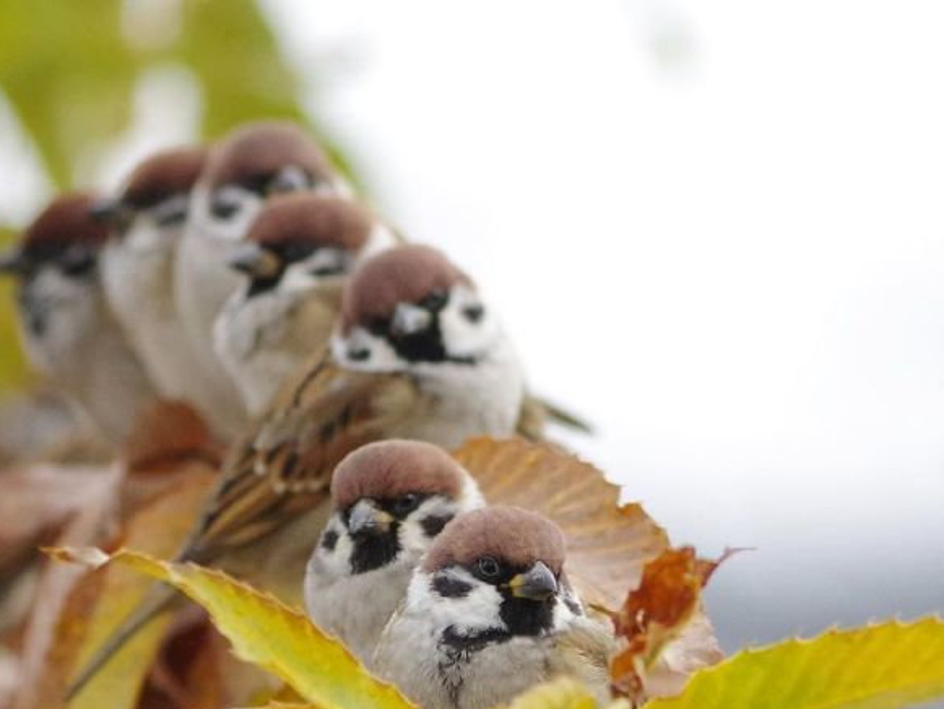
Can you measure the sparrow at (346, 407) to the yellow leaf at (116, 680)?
around 7.6 centimeters
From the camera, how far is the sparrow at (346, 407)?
around 56.9 centimeters
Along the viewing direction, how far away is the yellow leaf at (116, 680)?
around 53.4 centimeters
